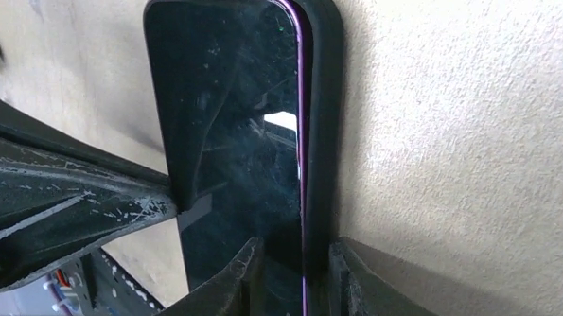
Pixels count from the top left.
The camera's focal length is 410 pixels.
[request] How far left or right of the fingertips is the black phone case located at [319, 8]?
[reply] 0.7 cm right.
[request] Still short of the black phone case located at [319, 8] after the jaws advance 1 cm straight ahead?
(a) No
(b) Yes
[reply] b
